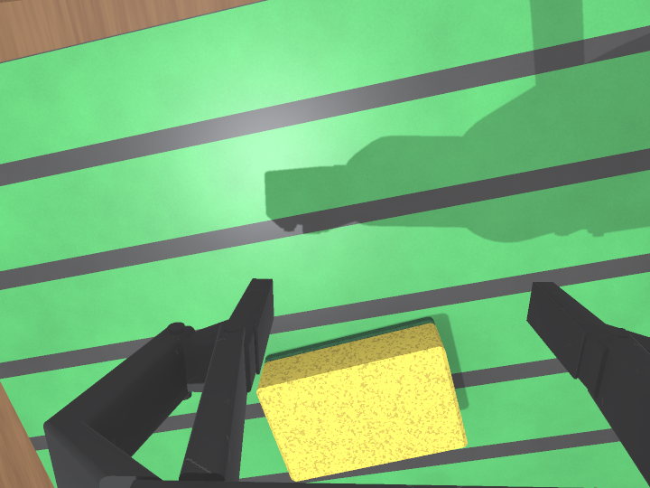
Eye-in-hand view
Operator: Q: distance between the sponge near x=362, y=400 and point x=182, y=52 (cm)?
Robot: The distance is about 18.4 cm.
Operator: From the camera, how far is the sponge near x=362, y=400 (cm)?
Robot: Looks like 23.0 cm.
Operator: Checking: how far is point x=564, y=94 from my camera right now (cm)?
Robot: That's 21.1 cm.
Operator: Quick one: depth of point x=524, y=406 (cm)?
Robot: Looks like 26.7 cm.
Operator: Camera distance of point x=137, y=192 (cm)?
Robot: Estimated at 23.2 cm.
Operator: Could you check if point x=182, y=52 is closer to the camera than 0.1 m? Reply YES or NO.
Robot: NO
